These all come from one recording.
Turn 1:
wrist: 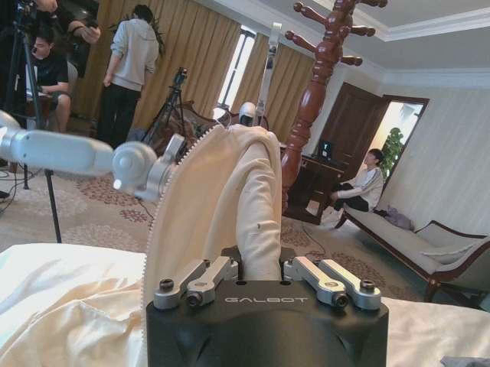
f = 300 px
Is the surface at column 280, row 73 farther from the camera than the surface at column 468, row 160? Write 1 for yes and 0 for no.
1
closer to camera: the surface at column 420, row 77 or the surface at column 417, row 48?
Of the surface at column 417, row 48 and the surface at column 420, row 77, the one nearer the lens is the surface at column 417, row 48.
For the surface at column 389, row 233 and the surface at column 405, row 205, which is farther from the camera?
In terms of distance to the camera, between the surface at column 389, row 233 and the surface at column 405, row 205 the larger belongs to the surface at column 405, row 205.
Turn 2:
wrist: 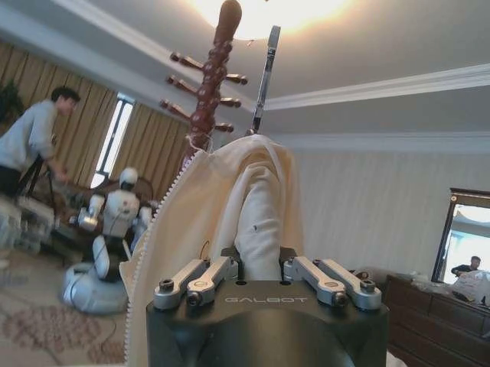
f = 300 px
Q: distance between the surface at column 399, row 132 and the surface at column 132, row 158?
The distance separating the surface at column 399, row 132 and the surface at column 132, row 158 is roughly 13.1 ft.
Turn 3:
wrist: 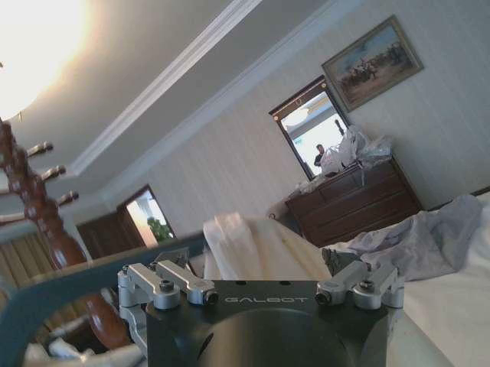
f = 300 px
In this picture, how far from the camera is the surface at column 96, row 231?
The photo places the surface at column 96, row 231 at a depth of 15.5 ft.
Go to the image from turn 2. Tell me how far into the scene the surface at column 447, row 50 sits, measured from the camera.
The camera is separated from the surface at column 447, row 50 by 7.1 ft.
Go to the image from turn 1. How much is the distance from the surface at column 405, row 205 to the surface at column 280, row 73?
The Euclidean distance from the surface at column 405, row 205 to the surface at column 280, row 73 measures 9.5 ft.
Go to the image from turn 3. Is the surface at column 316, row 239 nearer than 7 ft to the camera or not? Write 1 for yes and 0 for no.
0
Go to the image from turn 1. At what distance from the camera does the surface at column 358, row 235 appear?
From the look of it, the surface at column 358, row 235 is 13.5 ft from the camera.
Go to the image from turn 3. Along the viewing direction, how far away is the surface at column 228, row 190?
Looking through the camera, the surface at column 228, row 190 is about 13.6 ft away.
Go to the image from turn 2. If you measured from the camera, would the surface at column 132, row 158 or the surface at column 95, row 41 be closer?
Checking the surface at column 132, row 158 against the surface at column 95, row 41, the one with less depth is the surface at column 95, row 41.
